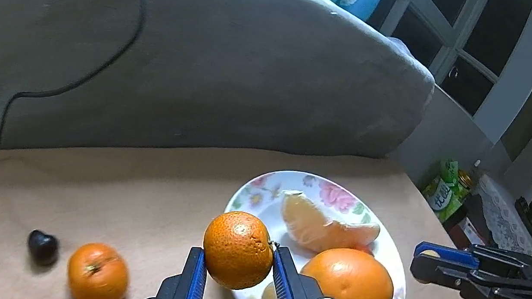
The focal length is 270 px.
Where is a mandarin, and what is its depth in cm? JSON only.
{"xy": [238, 250], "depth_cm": 10.8}
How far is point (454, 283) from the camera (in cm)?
12.7
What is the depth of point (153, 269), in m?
0.177
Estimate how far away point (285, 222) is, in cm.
21.8
